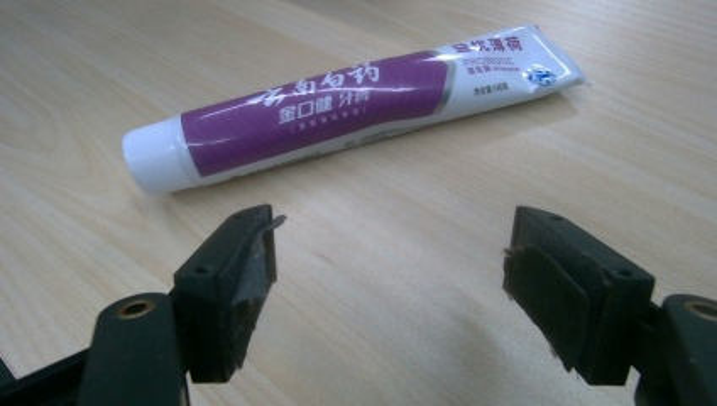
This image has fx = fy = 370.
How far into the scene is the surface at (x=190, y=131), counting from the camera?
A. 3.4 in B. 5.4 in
B
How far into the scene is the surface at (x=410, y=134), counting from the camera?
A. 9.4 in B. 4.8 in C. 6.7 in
C
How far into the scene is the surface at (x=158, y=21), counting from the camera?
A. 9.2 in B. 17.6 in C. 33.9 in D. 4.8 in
A
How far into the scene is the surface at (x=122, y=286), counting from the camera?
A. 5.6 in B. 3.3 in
A
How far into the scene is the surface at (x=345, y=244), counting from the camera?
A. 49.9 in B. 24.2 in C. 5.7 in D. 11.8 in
C
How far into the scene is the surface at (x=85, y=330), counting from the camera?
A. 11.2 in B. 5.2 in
B
